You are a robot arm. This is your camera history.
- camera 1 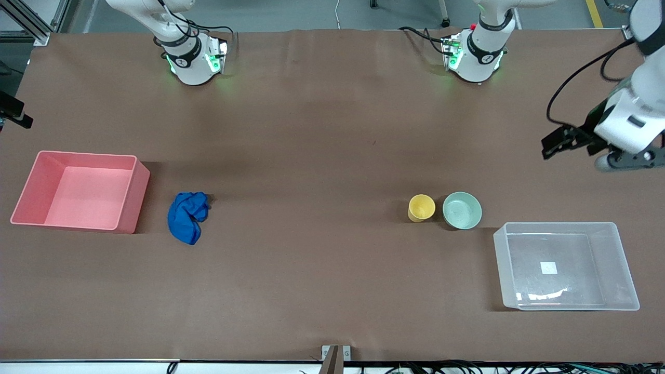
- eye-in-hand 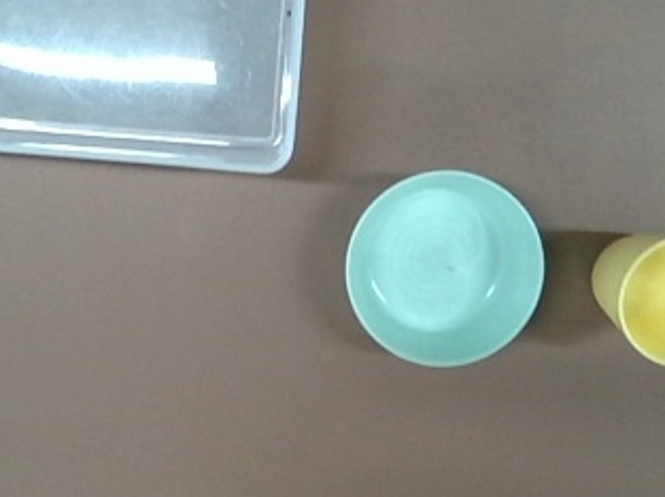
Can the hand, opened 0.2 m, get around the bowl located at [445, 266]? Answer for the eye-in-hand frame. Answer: yes
